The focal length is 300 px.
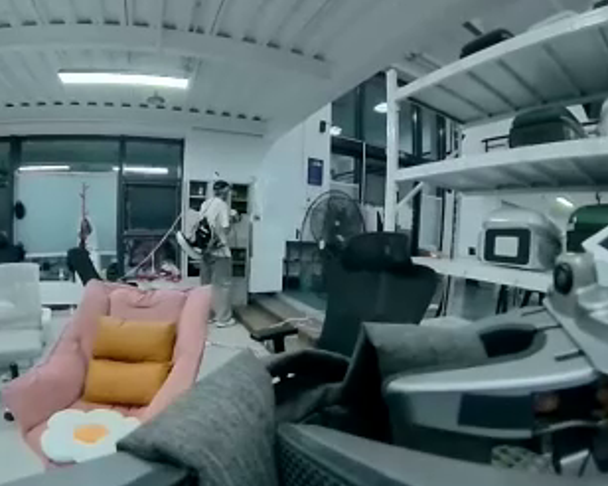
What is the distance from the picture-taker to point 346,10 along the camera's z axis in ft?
7.175

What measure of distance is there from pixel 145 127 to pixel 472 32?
5.955 metres

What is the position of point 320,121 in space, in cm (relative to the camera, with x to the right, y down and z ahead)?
(32.9, -219.5, 529.8)

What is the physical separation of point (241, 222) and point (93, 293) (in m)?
3.035

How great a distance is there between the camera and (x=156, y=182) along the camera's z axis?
4348 mm

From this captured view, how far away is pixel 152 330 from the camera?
1.110 metres

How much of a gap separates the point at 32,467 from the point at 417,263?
2.135 m

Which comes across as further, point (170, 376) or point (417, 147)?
point (417, 147)

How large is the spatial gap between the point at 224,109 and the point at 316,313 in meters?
3.201

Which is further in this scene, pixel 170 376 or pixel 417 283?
pixel 417 283

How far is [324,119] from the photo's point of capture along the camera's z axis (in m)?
5.339

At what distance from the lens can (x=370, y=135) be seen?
6.289 metres

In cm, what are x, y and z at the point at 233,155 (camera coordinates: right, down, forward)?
(-108.3, -141.2, 458.7)

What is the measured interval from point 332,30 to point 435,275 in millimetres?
2422

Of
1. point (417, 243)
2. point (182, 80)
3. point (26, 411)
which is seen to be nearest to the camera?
point (26, 411)

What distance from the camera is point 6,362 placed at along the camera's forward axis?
115.6 centimetres

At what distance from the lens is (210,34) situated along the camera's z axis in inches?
94.54

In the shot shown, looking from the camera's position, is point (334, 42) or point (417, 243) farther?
point (417, 243)

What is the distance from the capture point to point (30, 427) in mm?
626

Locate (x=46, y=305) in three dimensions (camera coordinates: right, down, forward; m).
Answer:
(-3.742, 0.836, 3.335)

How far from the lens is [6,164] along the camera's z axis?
126.64 inches

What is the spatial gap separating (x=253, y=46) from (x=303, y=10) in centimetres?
62.3

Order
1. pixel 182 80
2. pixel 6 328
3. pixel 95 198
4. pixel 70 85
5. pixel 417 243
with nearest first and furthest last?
pixel 6 328 → pixel 182 80 → pixel 70 85 → pixel 95 198 → pixel 417 243
